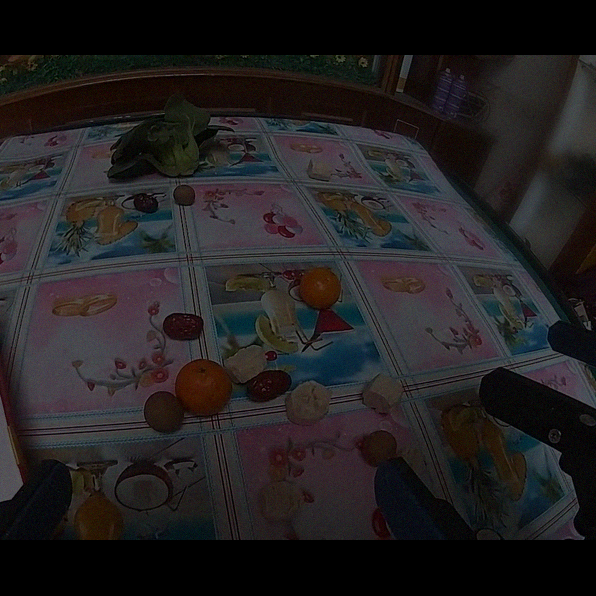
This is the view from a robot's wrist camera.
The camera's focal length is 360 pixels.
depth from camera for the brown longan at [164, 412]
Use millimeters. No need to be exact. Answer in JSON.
{"answer_mm": 182}
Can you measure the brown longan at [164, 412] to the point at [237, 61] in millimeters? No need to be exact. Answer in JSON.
{"answer_mm": 1320}
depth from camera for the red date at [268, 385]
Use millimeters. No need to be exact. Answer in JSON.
{"answer_mm": 219}
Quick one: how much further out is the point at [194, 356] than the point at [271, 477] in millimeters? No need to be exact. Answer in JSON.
{"answer_mm": 47}
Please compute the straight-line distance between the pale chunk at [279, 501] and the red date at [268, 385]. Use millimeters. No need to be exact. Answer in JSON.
{"answer_mm": 73}
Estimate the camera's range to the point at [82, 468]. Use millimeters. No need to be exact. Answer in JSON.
{"answer_mm": 162}
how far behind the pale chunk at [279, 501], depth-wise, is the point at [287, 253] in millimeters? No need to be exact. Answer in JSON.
{"answer_mm": 168}
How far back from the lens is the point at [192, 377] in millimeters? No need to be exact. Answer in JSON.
{"answer_mm": 194}
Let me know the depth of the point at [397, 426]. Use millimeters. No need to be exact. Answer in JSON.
{"answer_mm": 236}
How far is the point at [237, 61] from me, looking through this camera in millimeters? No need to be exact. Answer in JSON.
{"answer_mm": 1109}
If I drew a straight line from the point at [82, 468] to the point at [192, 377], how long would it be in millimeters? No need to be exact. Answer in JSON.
{"answer_mm": 87}
